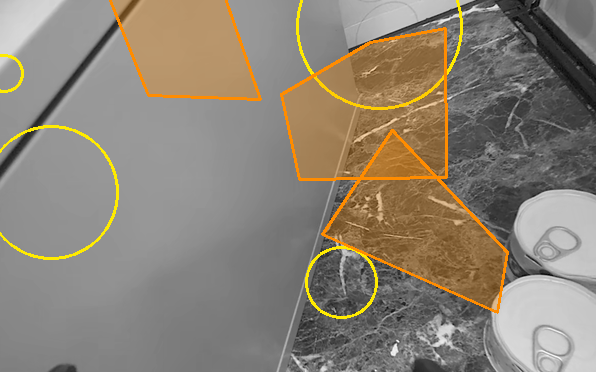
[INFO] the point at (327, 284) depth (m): 0.402
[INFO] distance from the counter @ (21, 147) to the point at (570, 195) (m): 0.388
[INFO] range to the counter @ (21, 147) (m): 0.114
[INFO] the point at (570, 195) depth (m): 0.323
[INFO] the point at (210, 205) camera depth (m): 0.223
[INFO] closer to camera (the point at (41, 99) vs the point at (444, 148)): point at (41, 99)
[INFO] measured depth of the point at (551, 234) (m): 0.312
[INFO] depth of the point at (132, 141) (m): 0.160
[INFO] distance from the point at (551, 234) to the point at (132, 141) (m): 0.326
